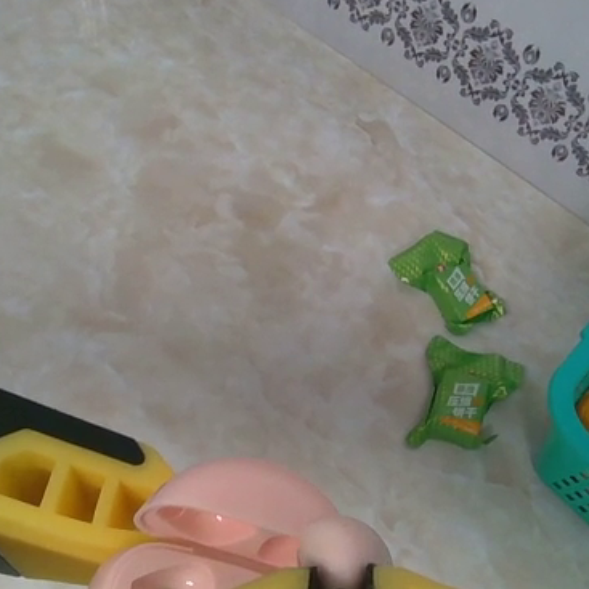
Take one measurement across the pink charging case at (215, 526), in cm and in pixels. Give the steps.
Actual size ≈ 4.5 cm
Edge pixels: (95, 574), (315, 488)
Size in the image = √((315 − 95)² + (574 − 488)²) = 236 px
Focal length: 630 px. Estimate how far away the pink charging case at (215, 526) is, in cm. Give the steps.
Depth = focal length × actual size / size in the image = 630 × 4.5 / 236 = 12.0 cm
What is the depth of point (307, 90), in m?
0.554
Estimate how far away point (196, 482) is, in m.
0.121
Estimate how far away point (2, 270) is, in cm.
41.5
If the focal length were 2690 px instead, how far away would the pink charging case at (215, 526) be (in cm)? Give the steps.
Depth = focal length × actual size / size in the image = 2690 × 4.5 / 236 = 51.3 cm
